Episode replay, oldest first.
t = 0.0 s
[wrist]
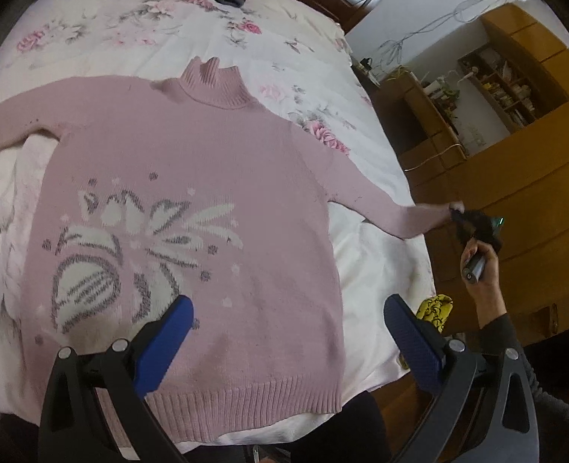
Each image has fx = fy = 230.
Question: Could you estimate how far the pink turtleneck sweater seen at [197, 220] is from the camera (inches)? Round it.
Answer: 10

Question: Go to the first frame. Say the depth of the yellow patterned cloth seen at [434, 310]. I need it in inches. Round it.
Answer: 18

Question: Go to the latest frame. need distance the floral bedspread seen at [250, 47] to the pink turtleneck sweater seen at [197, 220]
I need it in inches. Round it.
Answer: 23

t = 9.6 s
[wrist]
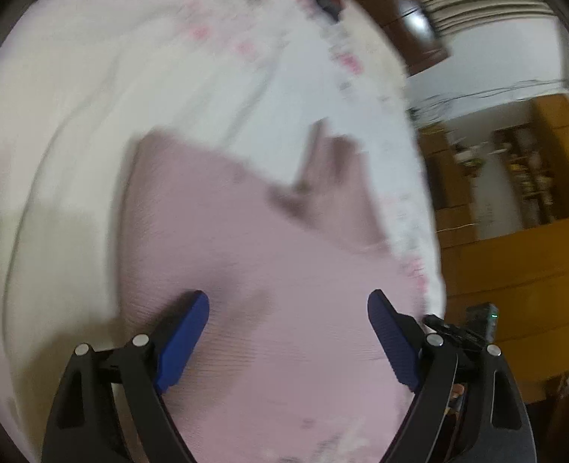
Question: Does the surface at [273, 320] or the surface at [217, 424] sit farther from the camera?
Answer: surface at [273, 320]

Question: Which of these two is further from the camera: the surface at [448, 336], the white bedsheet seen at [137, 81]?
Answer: surface at [448, 336]

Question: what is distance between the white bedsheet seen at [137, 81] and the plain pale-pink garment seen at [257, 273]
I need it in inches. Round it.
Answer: 6

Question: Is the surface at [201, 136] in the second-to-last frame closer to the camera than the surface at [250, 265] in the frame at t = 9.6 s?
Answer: nope

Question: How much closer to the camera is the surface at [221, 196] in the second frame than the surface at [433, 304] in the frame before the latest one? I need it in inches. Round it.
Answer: 13

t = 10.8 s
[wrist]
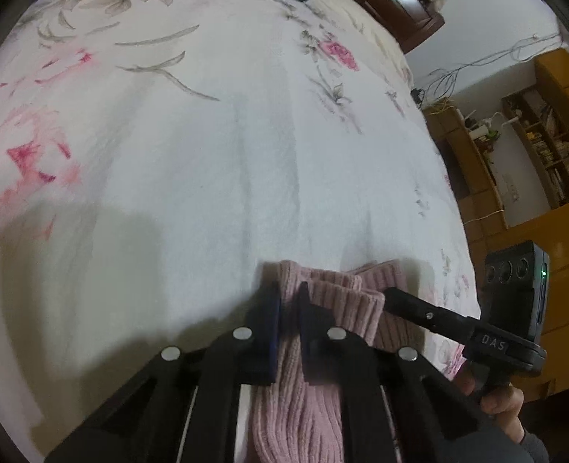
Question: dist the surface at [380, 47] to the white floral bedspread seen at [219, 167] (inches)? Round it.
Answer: 39

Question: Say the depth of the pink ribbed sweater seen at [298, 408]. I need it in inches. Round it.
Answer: 3

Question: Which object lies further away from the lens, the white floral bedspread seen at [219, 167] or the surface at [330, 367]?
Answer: white floral bedspread seen at [219, 167]

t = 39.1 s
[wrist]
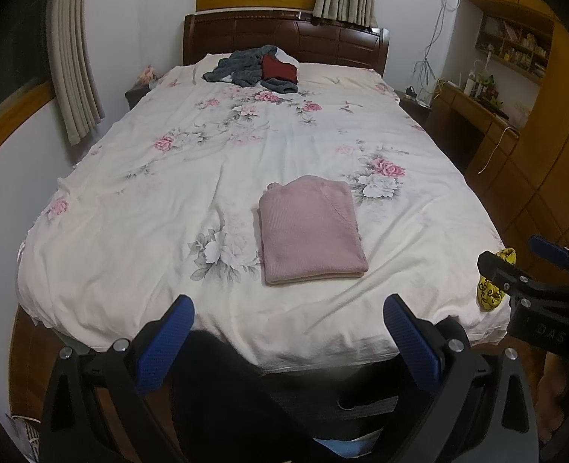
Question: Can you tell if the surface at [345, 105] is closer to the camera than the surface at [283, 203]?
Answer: nope

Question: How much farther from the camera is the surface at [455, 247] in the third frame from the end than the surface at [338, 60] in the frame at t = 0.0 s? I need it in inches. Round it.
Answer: 17

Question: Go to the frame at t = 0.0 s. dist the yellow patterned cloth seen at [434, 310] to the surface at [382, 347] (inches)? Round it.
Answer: 8

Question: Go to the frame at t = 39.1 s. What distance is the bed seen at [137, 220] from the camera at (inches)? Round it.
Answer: 20

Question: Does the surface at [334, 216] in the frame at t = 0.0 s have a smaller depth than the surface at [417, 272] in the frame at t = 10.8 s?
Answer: nope

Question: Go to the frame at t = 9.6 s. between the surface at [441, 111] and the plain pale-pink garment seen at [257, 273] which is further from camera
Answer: surface at [441, 111]

